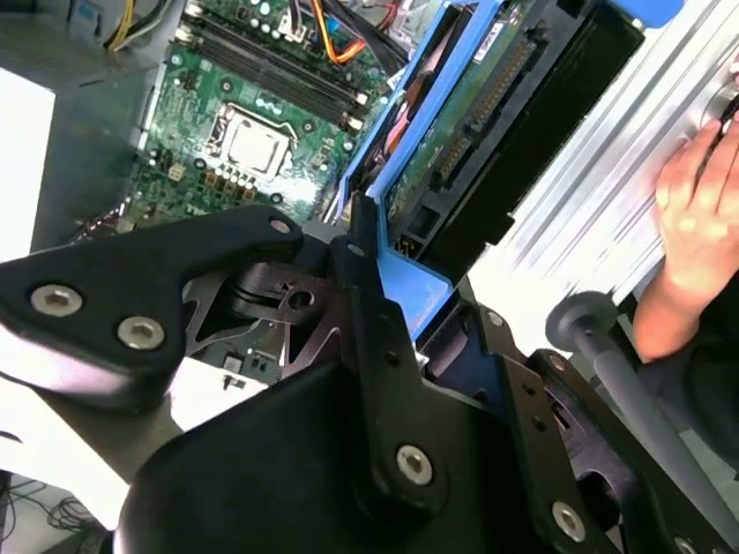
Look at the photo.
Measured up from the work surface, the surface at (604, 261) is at 0.000m.
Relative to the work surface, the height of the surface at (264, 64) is 0.020m.
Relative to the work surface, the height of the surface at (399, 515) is 0.391m.
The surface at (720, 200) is 0.061m above the work surface.
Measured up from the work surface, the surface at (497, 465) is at 0.375m.
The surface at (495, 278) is 0.000m above the work surface.
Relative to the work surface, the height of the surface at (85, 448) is 0.385m.
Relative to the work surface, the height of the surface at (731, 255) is 0.060m.
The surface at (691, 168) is 0.034m above the work surface.
